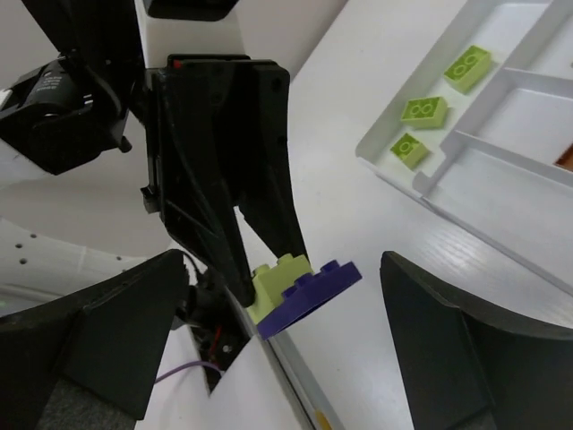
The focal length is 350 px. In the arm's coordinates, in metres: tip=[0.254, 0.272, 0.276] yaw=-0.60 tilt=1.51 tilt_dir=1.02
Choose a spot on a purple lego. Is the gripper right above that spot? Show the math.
Purple lego: pixel (311, 291)
Spot straight below the gripper: (306, 270)
Error right in the picture ~ 0.003 m
Error up in the picture ~ -0.011 m
Picture right, in the arm's axes = (cos(yaw), sin(yaw)) = (cos(-0.60), sin(-0.60)) = (0.825, -0.565)
Picture up, in the arm's axes = (-sin(yaw), cos(yaw)) = (0.565, 0.825)
Move = error right * picture right + error up * picture up = 0.003 * (0.825, -0.565) + (-0.011) * (0.565, 0.825) = (-0.004, -0.011) m
New position = tip + move = (0.254, 0.272) + (-0.004, -0.011) = (0.250, 0.261) m
Distance to move = sqrt((-0.004)**2 + (-0.011)**2) = 0.012 m
Lined up (within 0.02 m)? 0.012 < 0.02, so yes
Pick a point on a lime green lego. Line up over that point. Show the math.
Lime green lego: pixel (470, 67)
Spot straight below the gripper: (306, 270)
Error right in the picture ~ 0.084 m
Error up in the picture ~ 0.312 m
Picture right, in the arm's axes = (cos(yaw), sin(yaw)) = (cos(-0.60), sin(-0.60)) = (0.825, -0.565)
Picture up, in the arm's axes = (-sin(yaw), cos(yaw)) = (0.565, 0.825)
Move = error right * picture right + error up * picture up = 0.084 * (0.825, -0.565) + 0.312 * (0.565, 0.825) = (0.246, 0.210) m
New position = tip + move = (0.254, 0.272) + (0.246, 0.210) = (0.500, 0.482) m
Distance to move = sqrt(0.246**2 + 0.210**2) = 0.323 m
Already lined up (within 0.02 m)? 0.323 >= 0.02, so no
